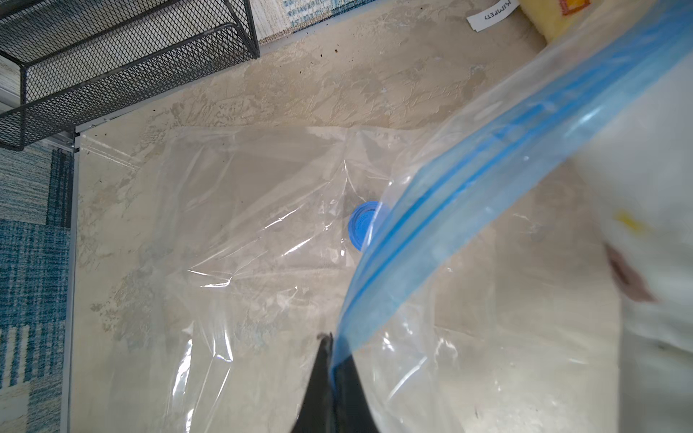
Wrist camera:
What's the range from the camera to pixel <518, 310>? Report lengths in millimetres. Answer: That's 229 millimeters.
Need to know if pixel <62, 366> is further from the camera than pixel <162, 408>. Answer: Yes.
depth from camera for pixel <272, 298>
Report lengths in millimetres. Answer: I'd say 278 millimeters.
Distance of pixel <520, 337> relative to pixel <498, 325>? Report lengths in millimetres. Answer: My estimate is 19 millimeters.
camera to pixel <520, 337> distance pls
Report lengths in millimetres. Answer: It's about 225 millimeters away.
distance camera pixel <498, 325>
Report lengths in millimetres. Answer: Somewhere near 230 millimeters.
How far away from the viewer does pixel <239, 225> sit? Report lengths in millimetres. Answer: Its depth is about 305 millimeters.
